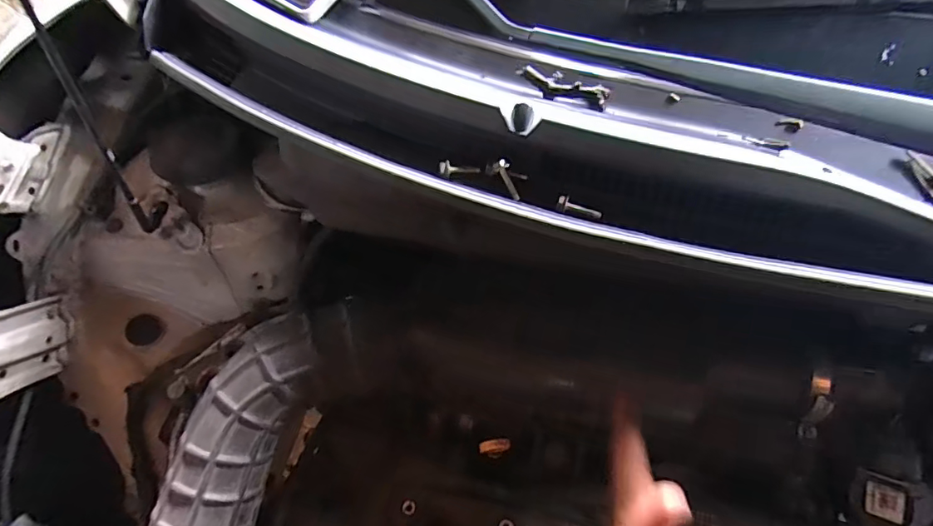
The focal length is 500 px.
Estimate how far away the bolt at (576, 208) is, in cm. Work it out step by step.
Endpoints: (558, 198), (600, 219)
Actual span: about 3.1 cm
Span in pixels = sqrt((600 - 558)^2 + (219 - 198)^2) = 47 px
Distance from the camera = focal length * actual span / span in pixels = 500 * 3.1 / 47 = 33.0 cm
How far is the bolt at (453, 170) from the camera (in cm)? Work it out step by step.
Endpoints: (438, 163), (480, 173)
Actual span: about 3.0 cm
Span in pixels = sqrt((480 - 438)^2 + (173 - 163)^2) = 43 px
Distance from the camera = focal length * actual span / span in pixels = 500 * 3.0 / 43 = 34.9 cm
